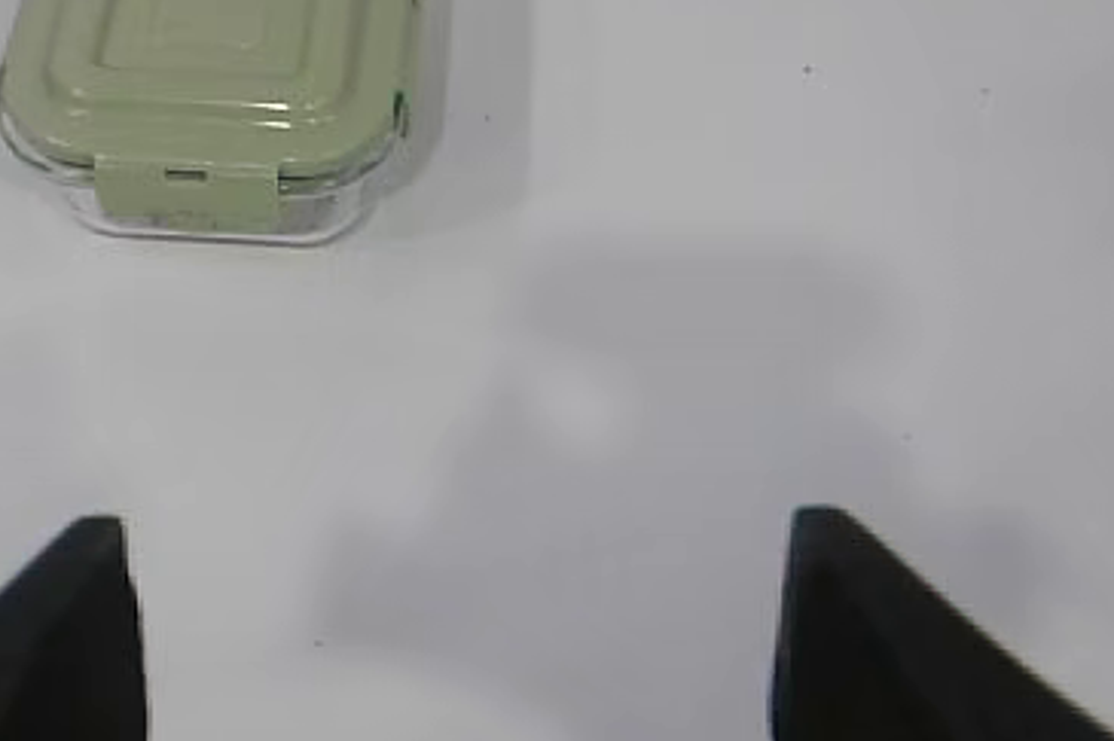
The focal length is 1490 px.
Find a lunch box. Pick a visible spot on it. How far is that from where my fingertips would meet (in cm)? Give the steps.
Where the fingertips would meet: pixel (453, 614), depth ≈ 12.1 cm
Lunch box: pixel (209, 10), depth ≈ 39.0 cm
Ahead = object depth − fingertip depth = 39.0 − 12.1 = 26.9 cm
Right of the fingertips ≈ -6.6 cm
Down from the fingertips ≈ -10.1 cm
Straight-line distance = √(ahead² + right² + down²) = √(26.9² + (-6.6)² + (-10.1)²) = 29.5 cm
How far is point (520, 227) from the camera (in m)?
0.43
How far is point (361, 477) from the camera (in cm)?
38.2
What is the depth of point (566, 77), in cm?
46.8
